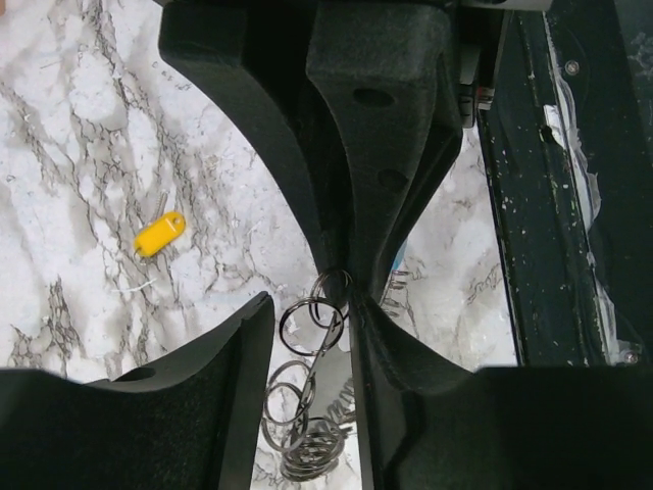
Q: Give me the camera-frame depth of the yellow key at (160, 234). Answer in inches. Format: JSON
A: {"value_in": 13}
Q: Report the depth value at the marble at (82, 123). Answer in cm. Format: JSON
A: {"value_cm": 36}
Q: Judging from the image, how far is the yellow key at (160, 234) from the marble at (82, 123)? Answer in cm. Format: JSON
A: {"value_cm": 13}
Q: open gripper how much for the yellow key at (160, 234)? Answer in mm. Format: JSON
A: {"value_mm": 23}
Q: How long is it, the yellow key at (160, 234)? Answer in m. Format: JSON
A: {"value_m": 0.05}
